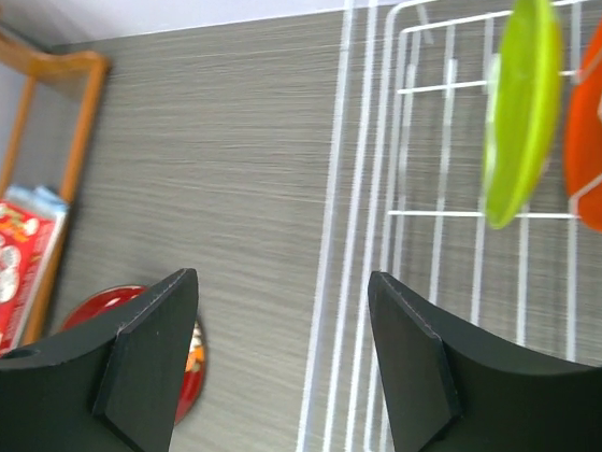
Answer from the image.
Question: camera to the spot at (94, 396) distance pls
(in centimeters) Just the number.
Answer: 7.1

Question: What's the camera depth reading for the spot at (94, 352)? (in centimeters) Just the number.
Answer: 7.3

Question: I need to know: is the spot at (106, 207) over 120 centimetres from the camera?
Answer: no

Question: does the spot at (401, 60) sit further than 82 centimetres away from the lens
Answer: no

Question: Estimate how far from the lens the spot at (386, 431) is. (in centimeters) Just the number.
Answer: 34.2

Question: Any idea how far the spot at (163, 207) is from the spot at (94, 396)? (in centimeters) Just the number.
Answer: 45.3

Question: Estimate the camera's range to the spot at (163, 207). (in centimeters) Just the number.
Answer: 50.2

